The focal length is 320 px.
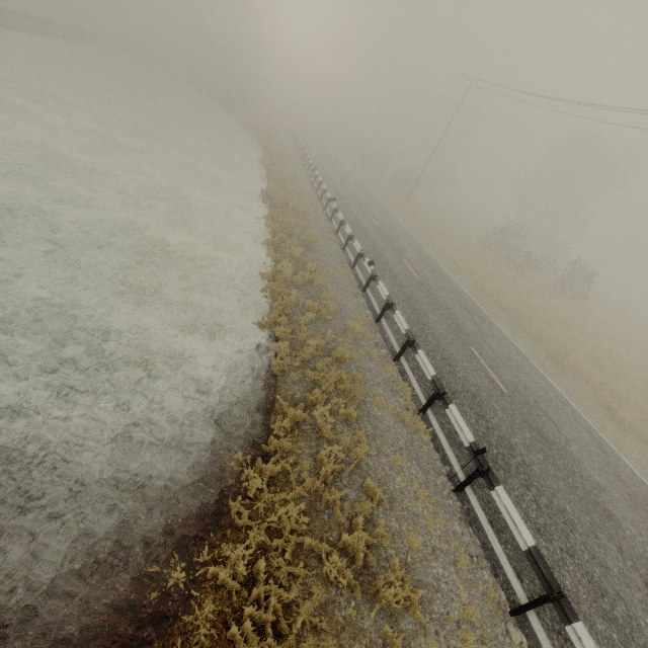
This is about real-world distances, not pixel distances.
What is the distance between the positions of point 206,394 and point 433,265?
16.4m

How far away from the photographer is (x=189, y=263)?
11.3m

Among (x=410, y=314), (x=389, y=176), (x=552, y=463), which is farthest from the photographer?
(x=389, y=176)

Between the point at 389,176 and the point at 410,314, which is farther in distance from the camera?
the point at 389,176

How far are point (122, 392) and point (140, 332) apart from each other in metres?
1.93

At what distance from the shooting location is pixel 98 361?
6793 mm

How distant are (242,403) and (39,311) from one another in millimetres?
5030

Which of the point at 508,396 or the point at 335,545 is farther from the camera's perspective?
the point at 508,396

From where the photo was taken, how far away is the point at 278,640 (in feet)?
13.9

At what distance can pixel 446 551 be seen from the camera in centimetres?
586

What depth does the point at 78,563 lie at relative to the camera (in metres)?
4.20

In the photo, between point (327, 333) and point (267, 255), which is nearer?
point (327, 333)

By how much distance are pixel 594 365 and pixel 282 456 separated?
1793 centimetres

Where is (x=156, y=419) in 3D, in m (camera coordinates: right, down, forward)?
(-3.20, 1.83, 6.19)

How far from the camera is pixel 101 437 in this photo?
5566mm

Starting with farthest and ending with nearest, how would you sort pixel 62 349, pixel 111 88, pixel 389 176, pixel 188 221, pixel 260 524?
1. pixel 389 176
2. pixel 111 88
3. pixel 188 221
4. pixel 62 349
5. pixel 260 524

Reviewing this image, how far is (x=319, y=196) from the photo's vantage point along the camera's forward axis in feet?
75.6

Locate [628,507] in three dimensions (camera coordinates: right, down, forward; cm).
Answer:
(780, 471, 830)
